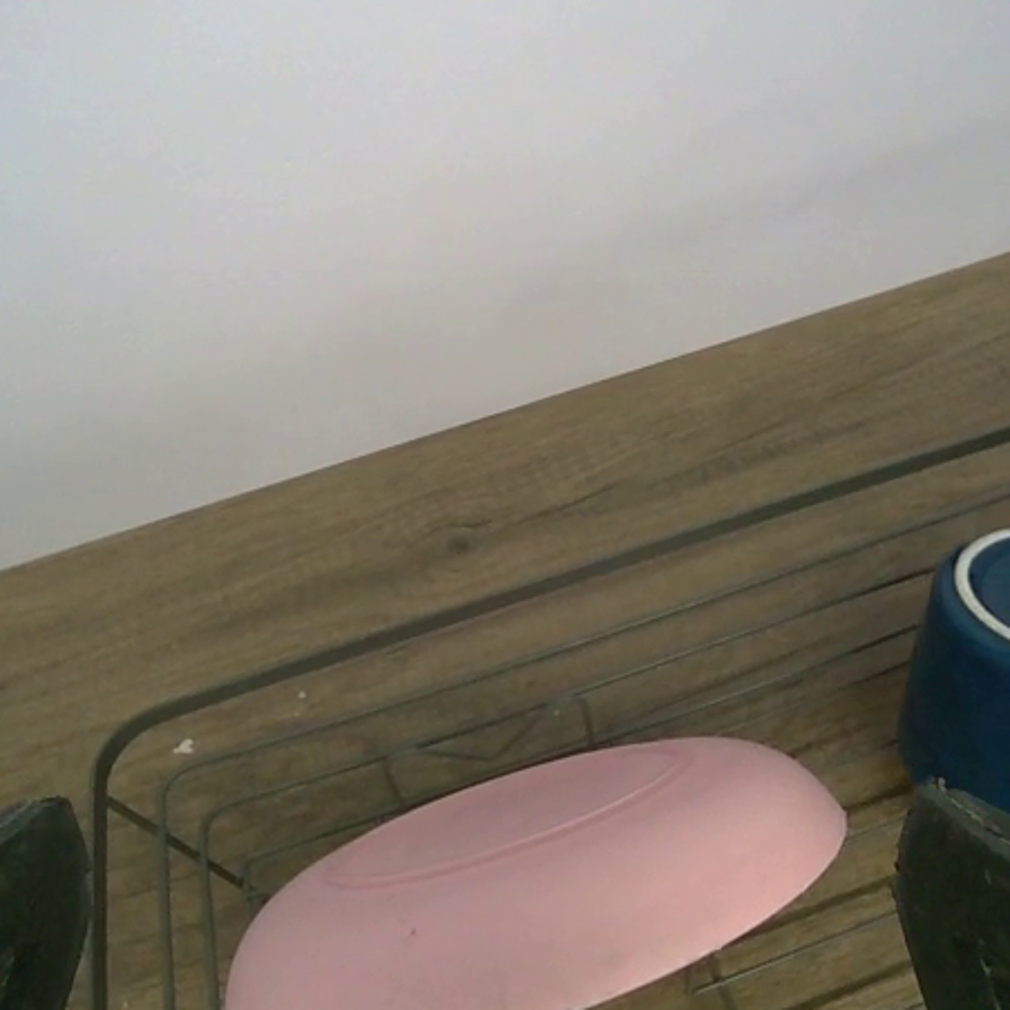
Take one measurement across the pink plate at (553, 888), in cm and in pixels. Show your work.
Actual size ≈ 17.5 cm
Opposite edges: (227, 999), (831, 798)
Size in the image = √((831 - 227)² + (999 - 798)²) = 637 px
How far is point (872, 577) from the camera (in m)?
0.440
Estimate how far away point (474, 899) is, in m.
0.208
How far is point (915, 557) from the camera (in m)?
0.442
